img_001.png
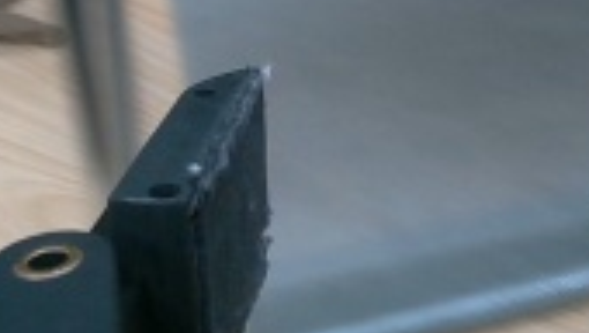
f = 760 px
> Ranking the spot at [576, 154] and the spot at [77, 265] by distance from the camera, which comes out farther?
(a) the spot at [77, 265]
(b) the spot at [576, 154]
b
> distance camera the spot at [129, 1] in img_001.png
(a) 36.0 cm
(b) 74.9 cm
a
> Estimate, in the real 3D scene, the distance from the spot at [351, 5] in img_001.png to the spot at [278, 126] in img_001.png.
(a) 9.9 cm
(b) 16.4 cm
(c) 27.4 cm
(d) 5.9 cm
a
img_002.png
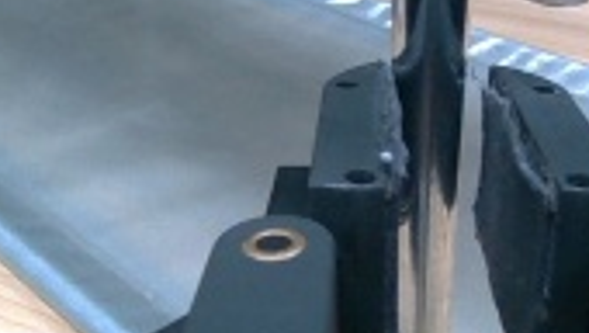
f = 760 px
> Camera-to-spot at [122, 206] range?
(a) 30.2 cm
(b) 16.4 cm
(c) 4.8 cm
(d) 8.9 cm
a
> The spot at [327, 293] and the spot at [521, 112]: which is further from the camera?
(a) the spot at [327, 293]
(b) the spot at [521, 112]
b
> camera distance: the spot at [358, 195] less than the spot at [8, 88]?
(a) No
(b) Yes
b
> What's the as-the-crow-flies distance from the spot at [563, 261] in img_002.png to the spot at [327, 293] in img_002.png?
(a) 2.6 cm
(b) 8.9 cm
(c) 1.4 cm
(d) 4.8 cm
a
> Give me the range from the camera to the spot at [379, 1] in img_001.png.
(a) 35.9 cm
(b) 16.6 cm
a
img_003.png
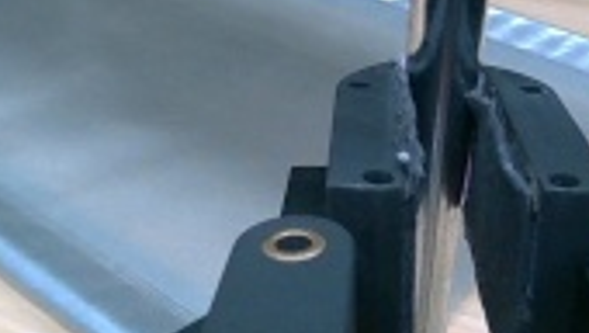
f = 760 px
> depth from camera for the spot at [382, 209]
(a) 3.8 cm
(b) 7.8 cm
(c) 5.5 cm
b
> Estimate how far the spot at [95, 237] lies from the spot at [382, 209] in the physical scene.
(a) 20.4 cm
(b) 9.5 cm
a
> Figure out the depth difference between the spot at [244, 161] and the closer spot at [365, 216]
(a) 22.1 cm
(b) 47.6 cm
a
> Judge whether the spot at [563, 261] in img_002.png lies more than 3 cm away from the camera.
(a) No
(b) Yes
b
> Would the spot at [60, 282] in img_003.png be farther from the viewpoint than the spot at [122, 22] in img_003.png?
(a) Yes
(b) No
b
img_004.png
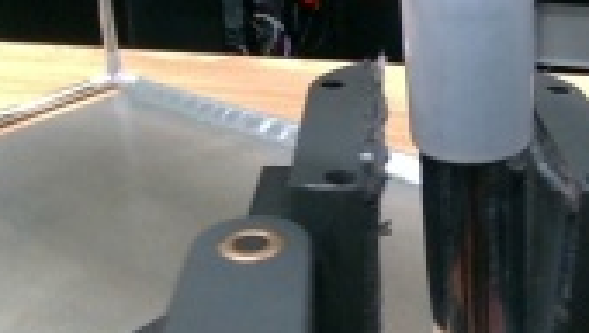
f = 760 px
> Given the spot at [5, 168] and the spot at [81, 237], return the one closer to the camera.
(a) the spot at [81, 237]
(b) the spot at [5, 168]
a
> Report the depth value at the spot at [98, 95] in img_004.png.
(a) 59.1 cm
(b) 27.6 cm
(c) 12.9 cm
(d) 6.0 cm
a
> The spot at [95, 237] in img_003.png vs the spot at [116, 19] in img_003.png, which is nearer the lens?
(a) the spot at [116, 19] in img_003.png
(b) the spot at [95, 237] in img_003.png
b
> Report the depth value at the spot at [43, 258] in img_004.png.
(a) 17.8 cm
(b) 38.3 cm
b
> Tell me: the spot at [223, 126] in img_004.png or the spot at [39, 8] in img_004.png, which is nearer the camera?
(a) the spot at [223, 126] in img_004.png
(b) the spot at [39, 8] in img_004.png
a
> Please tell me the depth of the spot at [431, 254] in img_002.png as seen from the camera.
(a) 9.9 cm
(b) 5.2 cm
a
